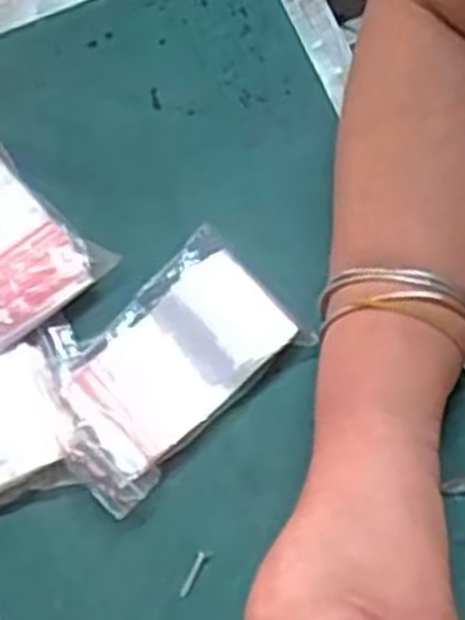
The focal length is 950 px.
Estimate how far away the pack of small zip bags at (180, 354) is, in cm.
40.3
